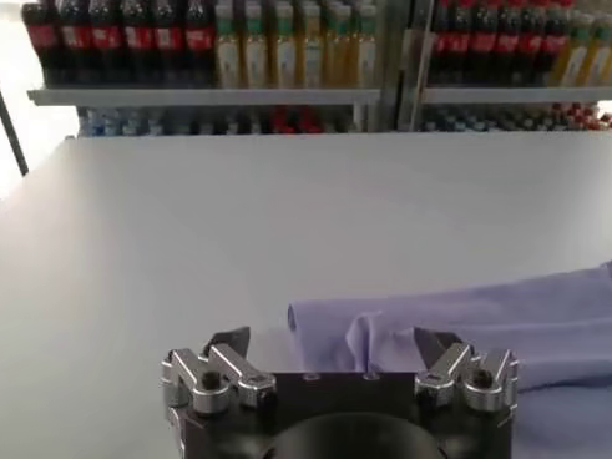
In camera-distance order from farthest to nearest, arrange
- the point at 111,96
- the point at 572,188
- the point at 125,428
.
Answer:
the point at 111,96 > the point at 572,188 > the point at 125,428

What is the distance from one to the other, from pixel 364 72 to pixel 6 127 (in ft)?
2.88

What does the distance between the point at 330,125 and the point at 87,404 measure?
1174 millimetres

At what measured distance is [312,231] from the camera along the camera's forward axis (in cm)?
41.4

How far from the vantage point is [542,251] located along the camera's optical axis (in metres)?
0.40

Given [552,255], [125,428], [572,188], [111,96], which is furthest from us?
[111,96]

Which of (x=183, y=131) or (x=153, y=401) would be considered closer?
(x=153, y=401)

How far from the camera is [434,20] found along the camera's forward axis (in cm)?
101.0

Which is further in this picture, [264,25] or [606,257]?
[264,25]

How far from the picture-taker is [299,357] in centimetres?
27.5

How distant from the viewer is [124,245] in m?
0.38

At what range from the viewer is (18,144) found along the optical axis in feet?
3.21

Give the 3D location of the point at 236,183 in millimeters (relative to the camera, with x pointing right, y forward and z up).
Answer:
(-83, 488, 54)

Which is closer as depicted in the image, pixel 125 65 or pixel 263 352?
pixel 263 352

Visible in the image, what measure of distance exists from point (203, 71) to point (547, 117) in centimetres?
116.4

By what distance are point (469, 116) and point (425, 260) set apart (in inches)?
44.48

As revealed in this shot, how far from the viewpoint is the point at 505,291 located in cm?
32.7

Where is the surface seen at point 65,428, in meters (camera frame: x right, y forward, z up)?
(-0.136, 0.231, -0.113)

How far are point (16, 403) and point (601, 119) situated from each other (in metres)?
1.69

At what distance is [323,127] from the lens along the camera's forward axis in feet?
3.96

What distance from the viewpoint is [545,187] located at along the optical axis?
0.51 meters

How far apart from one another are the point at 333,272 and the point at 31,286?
0.25m

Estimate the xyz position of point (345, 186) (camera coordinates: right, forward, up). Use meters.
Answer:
(0.048, 0.497, 0.052)
